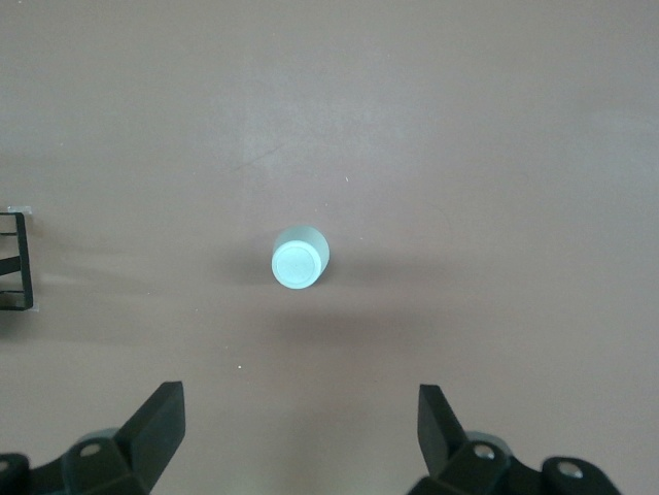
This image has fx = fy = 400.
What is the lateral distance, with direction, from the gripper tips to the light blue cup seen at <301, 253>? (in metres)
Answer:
Left 0.021 m
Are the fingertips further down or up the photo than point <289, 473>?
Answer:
Up
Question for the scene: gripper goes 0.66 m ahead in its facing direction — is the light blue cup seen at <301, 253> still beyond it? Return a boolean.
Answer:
False
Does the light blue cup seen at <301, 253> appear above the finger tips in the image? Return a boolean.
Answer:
True
